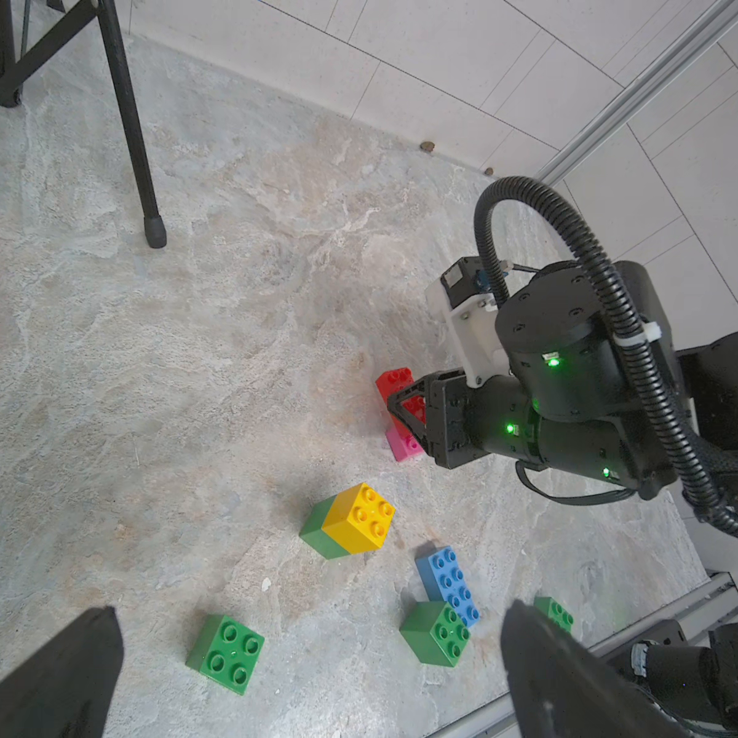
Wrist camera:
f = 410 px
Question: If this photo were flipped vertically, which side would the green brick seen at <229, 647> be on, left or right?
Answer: left

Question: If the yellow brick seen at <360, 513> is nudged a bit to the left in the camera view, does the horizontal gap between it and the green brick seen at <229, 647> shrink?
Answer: yes

